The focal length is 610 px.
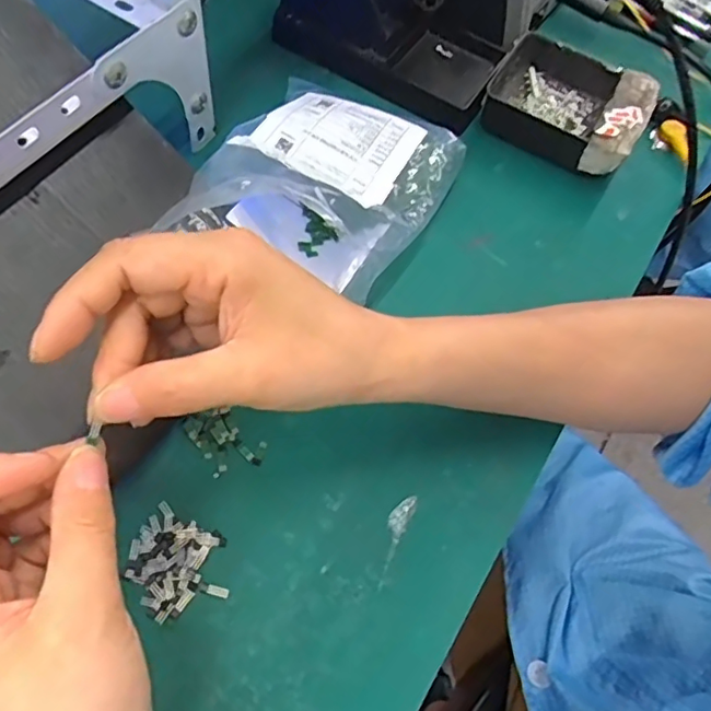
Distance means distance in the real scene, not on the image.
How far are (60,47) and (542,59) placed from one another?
29.8 cm

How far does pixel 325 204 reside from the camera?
0.938 feet

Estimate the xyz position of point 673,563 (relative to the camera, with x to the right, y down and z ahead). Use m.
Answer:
(0.259, 0.170, 0.495)

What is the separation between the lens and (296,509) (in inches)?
11.41

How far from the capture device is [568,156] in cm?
38.8

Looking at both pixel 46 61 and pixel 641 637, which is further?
pixel 641 637

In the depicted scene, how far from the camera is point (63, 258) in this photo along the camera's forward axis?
29.2 centimetres

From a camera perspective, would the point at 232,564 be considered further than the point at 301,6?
No

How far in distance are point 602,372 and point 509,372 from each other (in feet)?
0.171

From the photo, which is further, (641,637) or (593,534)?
(593,534)

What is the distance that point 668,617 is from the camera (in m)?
0.447

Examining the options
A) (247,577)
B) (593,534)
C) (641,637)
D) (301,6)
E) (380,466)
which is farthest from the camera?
(593,534)

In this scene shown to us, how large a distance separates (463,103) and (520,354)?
202 millimetres

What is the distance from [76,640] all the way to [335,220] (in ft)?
0.650

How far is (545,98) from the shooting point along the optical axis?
0.414 meters

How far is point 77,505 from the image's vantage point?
0.647 ft

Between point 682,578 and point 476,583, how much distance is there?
28.7 centimetres

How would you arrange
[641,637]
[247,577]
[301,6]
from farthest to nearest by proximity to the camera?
[641,637] > [301,6] > [247,577]

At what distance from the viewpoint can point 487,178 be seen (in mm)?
389

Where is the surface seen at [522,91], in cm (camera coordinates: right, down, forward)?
(11.4, -18.1, 42.1)

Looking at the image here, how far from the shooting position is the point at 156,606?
0.264 metres

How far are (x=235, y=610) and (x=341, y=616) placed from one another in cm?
4.7

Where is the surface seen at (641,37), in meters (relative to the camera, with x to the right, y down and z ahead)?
(0.205, -0.227, 0.439)
